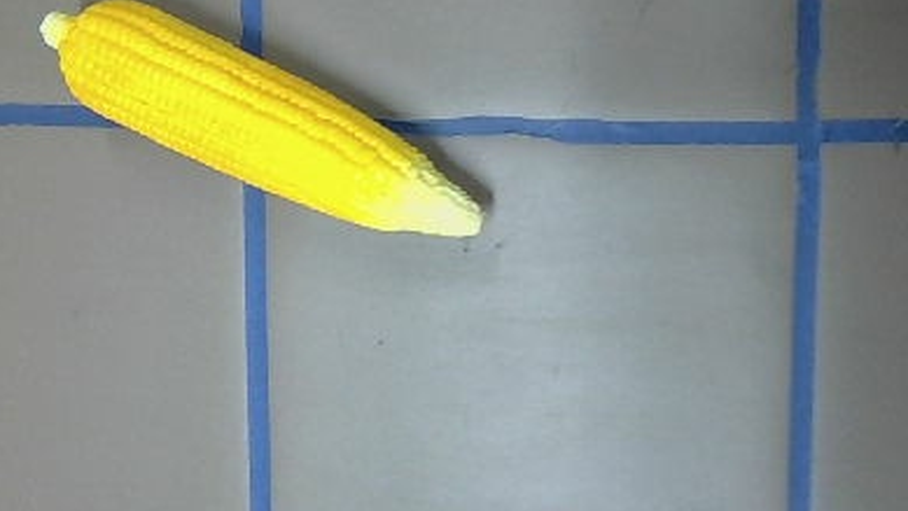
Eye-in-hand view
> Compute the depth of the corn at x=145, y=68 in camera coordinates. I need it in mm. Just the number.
421
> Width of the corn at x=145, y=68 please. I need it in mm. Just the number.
45
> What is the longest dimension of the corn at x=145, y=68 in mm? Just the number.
197
